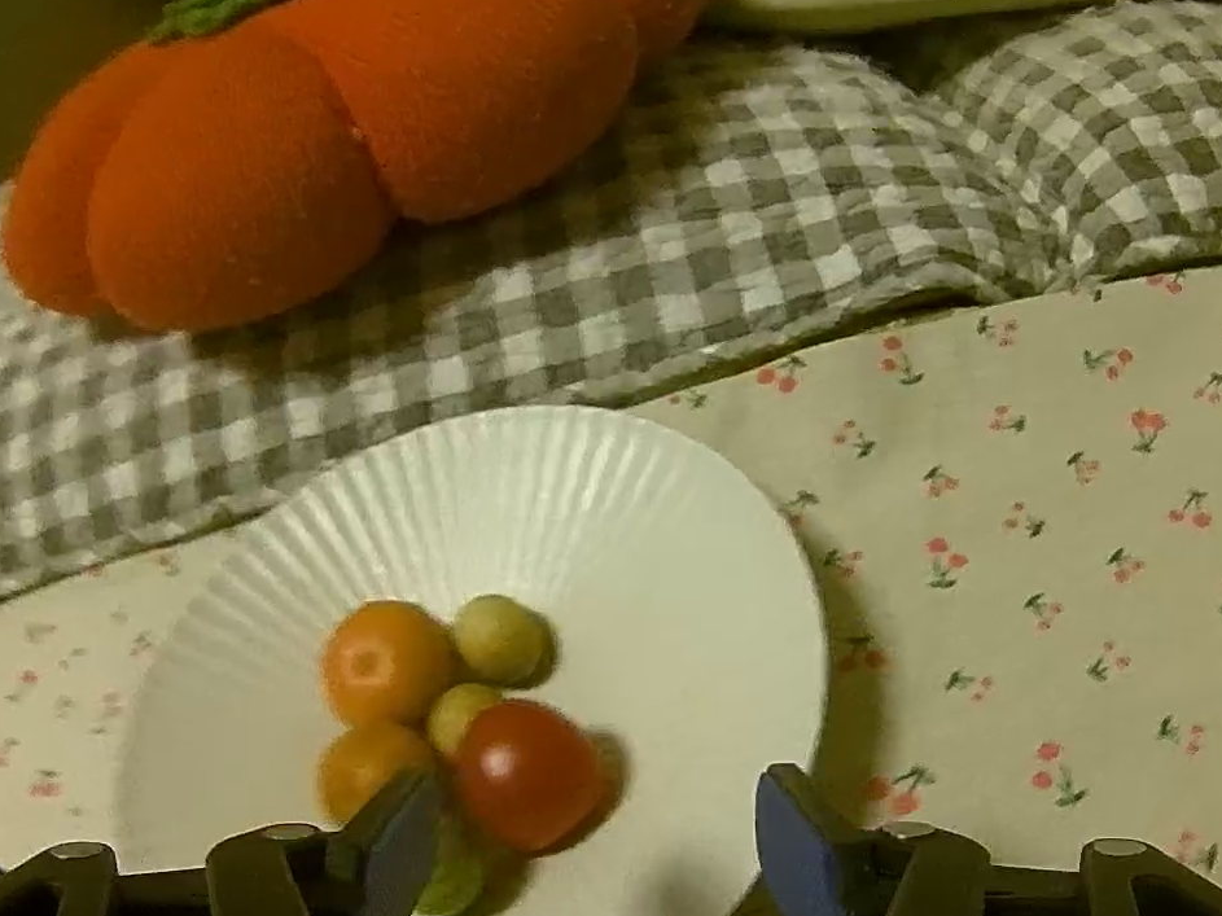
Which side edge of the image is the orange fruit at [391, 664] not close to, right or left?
right
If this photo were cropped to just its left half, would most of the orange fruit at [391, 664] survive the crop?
yes
